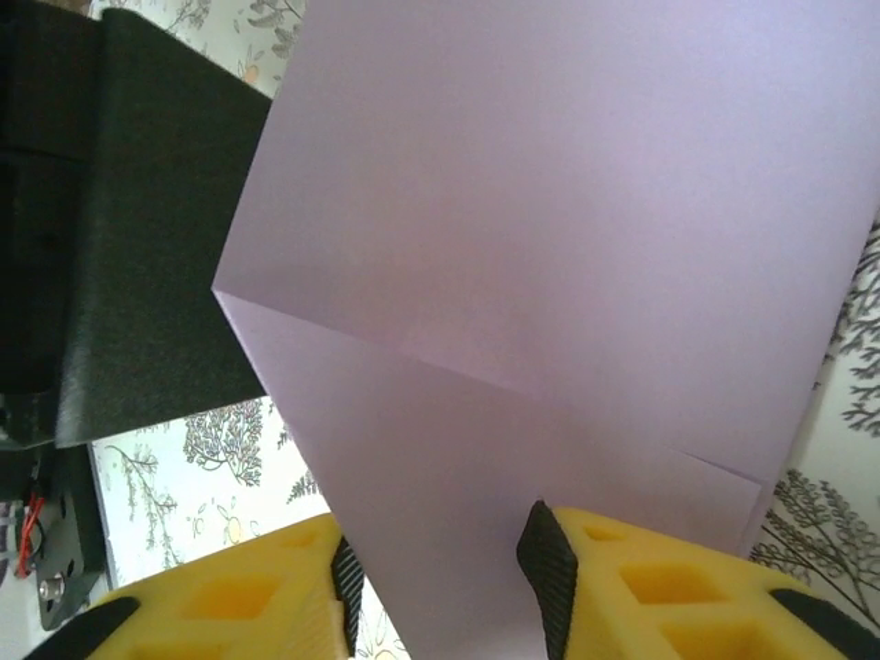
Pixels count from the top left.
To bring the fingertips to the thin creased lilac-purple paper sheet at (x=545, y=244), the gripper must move 15 mm right, 48 mm up and 12 mm forward.
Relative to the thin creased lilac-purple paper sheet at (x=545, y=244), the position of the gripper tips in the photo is lower.
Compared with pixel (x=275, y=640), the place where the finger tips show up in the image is higher.
